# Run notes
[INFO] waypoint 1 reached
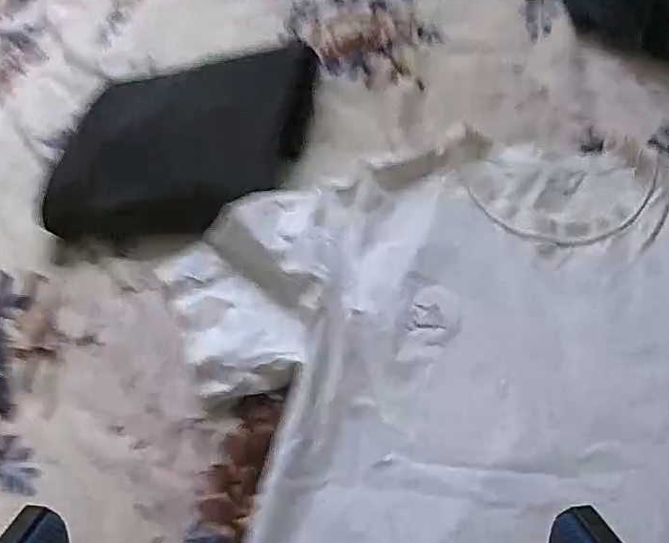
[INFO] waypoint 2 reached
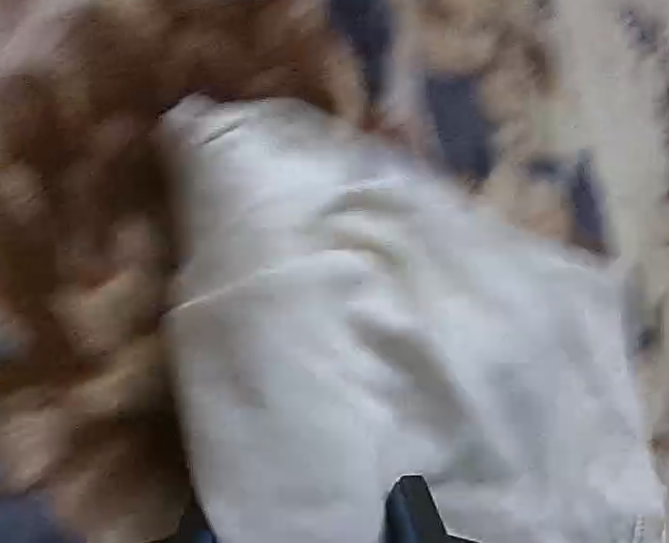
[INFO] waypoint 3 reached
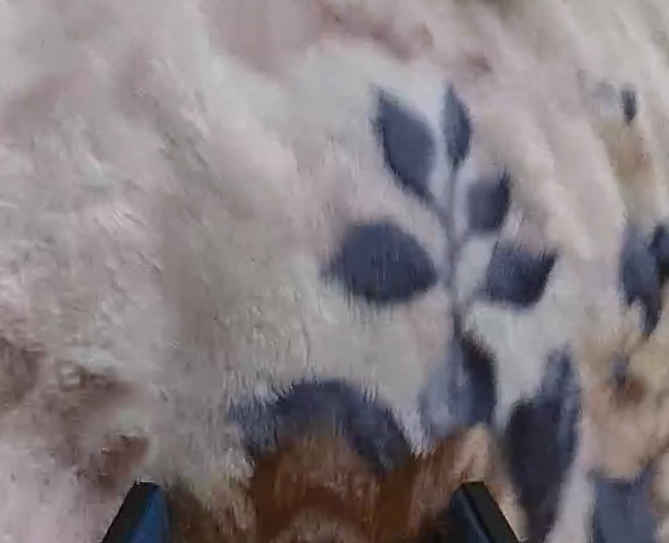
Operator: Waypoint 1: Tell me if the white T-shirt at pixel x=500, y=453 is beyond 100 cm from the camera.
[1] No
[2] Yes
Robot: [1] No
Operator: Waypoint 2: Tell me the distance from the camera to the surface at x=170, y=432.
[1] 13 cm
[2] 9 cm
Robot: [1] 13 cm
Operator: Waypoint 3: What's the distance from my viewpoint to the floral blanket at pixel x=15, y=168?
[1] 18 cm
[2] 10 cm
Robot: [2] 10 cm
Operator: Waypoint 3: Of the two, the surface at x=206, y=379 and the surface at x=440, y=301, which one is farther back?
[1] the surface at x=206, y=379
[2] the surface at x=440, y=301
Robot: [2] the surface at x=440, y=301
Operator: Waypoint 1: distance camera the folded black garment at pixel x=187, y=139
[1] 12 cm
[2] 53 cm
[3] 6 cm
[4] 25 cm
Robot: [2] 53 cm
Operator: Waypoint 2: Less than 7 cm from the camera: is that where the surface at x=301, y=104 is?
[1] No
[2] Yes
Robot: [1] No
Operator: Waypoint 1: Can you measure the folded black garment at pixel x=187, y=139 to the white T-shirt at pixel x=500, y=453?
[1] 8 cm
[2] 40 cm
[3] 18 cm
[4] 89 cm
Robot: [2] 40 cm
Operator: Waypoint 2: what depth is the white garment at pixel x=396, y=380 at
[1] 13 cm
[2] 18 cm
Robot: [1] 13 cm
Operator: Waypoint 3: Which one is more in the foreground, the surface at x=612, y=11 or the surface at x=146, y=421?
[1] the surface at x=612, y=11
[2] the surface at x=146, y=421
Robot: [2] the surface at x=146, y=421
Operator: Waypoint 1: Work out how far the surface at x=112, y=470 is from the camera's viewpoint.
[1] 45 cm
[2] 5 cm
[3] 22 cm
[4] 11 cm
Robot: [1] 45 cm
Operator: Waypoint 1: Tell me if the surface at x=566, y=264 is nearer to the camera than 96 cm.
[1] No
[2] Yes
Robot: [2] Yes
